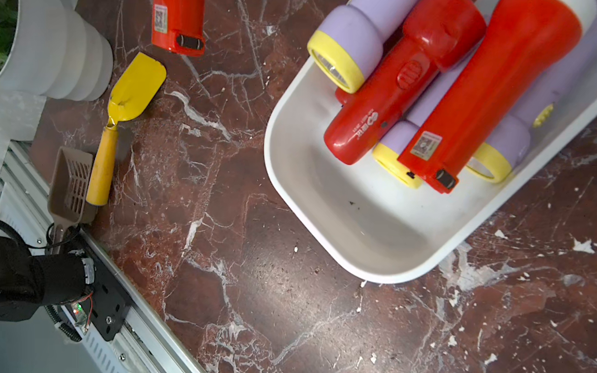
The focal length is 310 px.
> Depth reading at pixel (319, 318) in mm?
291 millimeters
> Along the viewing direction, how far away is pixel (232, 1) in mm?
377 millimeters
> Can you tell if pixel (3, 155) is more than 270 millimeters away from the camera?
Yep
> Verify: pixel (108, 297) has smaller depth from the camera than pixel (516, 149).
Nope
